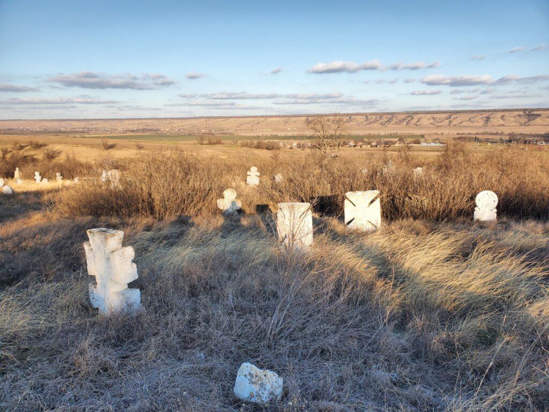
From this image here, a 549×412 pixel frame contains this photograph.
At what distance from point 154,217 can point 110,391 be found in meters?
5.90

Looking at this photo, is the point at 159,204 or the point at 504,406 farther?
the point at 159,204

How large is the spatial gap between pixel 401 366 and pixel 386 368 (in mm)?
130

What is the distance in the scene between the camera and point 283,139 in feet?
191

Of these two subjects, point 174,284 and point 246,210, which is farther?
point 246,210

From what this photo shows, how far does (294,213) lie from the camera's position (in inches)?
186

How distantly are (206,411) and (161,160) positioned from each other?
26.4 ft

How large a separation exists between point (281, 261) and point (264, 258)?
0.28 meters

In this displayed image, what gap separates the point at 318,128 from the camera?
47.2 feet

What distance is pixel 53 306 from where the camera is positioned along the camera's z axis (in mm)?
3219

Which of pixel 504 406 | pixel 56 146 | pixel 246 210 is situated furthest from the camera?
pixel 56 146

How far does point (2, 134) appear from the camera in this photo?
47.3 m

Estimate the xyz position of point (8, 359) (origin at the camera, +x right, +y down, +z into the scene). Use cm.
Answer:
(-193, 112, 255)

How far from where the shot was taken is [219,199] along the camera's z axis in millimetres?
8773

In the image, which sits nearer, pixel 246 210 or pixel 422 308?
pixel 422 308

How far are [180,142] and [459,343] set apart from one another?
126 ft

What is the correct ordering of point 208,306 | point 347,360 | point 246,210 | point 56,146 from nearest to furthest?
point 347,360, point 208,306, point 246,210, point 56,146

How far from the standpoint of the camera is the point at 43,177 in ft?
63.1

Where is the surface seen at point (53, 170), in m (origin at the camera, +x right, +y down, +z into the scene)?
(-12.74, -2.05, 20.25)

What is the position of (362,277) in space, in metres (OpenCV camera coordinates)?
(0.97, 0.78, 3.85)

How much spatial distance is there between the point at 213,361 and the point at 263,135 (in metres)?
74.4

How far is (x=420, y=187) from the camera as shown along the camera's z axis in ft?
25.4

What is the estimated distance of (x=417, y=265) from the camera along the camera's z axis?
167 inches
